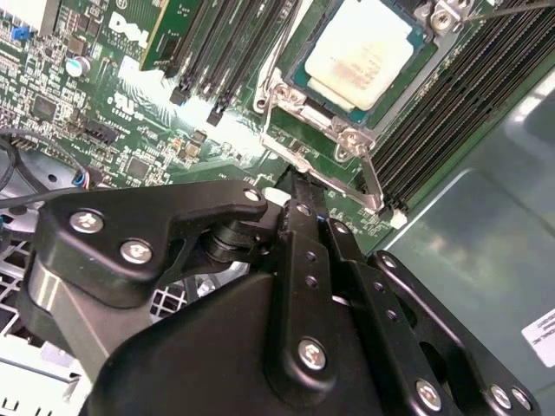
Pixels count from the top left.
Does the cpu cover at pixel (293, 102) sit beyond the 300 mm mark from the camera? -> No
Let me know the depth of pixel (333, 252). [millimetres] A rough figure will do. Answer in a sentence. -> That's 116 mm.
what depth is pixel (233, 91) at
[millimetres] A rough figure will do. Tell me briefly. -> Maybe 184 mm.
What is the depth value of pixel (313, 71)? [millimetres] A rough figure will do. Answer in a sentence. -> It's about 172 mm away.
Could you work out the distance between the cpu cover at pixel (293, 102) and pixel (42, 127)? [millimetres] A rough figure will do. Answer in a sentence. -> I get 146 mm.
Give an estimate of the distance between pixel (54, 47) and pixel (333, 252). [millimetres] A rough figure will do. Tell me briefly. -> roughly 174 mm
Could you figure out which of pixel (163, 247) and pixel (447, 190) is farther away? Tell me briefly. -> Pixel (447, 190).
